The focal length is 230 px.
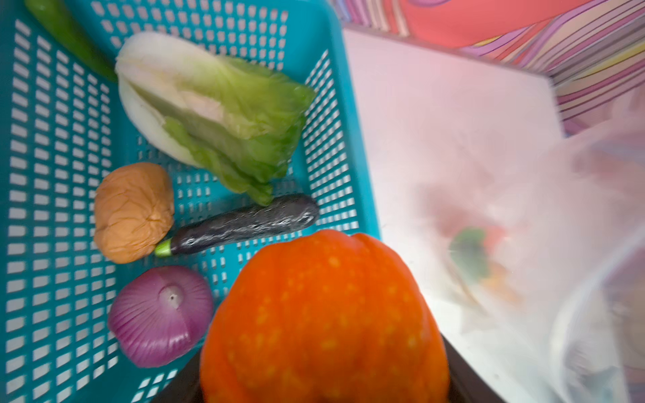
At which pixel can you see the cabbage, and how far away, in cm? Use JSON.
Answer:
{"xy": [216, 115], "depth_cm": 18.5}

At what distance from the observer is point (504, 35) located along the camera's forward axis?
1.472 feet

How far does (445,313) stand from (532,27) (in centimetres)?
53.2

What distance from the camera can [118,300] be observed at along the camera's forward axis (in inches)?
6.95

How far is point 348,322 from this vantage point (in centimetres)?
5.6

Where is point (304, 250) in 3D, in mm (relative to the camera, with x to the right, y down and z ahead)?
(-6, 15, 70)

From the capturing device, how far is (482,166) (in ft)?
1.333

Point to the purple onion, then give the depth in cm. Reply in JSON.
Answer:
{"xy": [160, 316], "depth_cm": 17.7}

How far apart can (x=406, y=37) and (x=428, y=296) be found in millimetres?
430

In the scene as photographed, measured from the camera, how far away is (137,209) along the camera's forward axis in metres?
0.186

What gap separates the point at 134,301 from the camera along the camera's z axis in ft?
0.576

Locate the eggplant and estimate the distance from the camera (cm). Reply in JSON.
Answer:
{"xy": [244, 227], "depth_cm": 23.2}

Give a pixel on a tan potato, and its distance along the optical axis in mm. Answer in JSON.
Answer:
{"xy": [134, 211], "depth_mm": 185}

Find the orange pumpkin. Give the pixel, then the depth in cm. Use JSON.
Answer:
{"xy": [324, 321], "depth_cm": 5.6}

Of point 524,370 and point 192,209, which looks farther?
point 524,370

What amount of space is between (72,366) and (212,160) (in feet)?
0.562

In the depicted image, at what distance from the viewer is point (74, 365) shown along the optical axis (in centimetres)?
16.5

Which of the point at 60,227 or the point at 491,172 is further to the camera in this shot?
the point at 491,172

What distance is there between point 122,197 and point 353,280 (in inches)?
8.31

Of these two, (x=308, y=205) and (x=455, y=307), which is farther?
(x=455, y=307)

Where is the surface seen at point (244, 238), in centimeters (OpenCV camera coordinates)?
(-8.5, 4.1, 23.8)

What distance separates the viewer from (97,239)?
18.2cm

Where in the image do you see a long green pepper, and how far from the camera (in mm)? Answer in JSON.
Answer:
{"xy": [66, 34], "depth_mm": 182}
